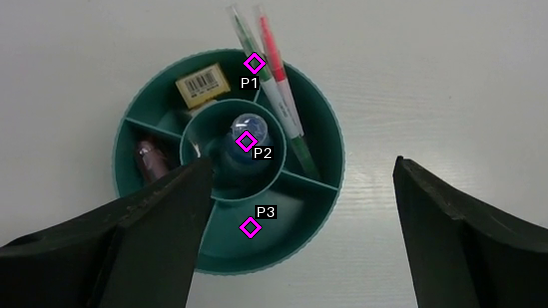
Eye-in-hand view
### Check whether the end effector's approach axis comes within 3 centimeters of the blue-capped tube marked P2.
Nope.

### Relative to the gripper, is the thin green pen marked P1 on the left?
Yep.

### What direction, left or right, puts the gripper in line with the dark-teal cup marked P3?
Left.

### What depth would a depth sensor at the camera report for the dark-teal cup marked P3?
Approx. 31.7 centimeters.

